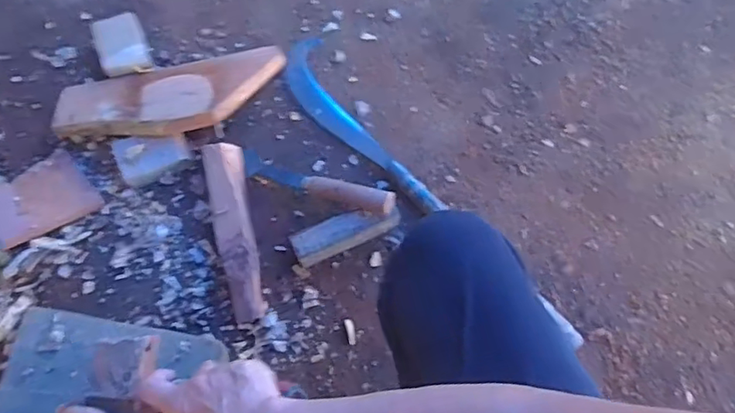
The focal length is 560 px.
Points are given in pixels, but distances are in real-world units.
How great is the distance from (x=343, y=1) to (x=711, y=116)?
0.666 m

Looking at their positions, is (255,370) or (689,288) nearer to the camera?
(255,370)

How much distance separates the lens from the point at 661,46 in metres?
1.018

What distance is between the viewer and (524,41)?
997mm

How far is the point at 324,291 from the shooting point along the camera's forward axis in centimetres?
82.9

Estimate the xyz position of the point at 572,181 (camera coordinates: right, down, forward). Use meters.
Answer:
(0.327, -0.040, 0.898)

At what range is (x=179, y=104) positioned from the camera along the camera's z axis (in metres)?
0.862

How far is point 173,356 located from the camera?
2.180 feet

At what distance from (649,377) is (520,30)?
0.606 m

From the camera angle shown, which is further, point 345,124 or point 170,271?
point 345,124

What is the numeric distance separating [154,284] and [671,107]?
2.913 feet

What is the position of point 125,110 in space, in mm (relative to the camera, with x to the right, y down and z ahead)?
(-364, -144, 850)

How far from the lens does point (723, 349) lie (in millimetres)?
830

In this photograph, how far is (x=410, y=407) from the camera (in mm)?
378

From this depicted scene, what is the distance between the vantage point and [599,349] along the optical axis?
32.00 inches

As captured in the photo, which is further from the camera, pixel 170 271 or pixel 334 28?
pixel 334 28

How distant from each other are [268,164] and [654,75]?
2.242ft

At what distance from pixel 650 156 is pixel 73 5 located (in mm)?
1012

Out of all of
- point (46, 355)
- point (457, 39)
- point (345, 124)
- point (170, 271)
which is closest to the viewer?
point (46, 355)

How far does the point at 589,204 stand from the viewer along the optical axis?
890mm

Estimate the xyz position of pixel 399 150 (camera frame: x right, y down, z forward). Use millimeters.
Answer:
(51, -90, 905)

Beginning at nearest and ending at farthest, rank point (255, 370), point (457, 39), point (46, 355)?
point (255, 370), point (46, 355), point (457, 39)

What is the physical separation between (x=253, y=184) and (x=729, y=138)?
80.0cm
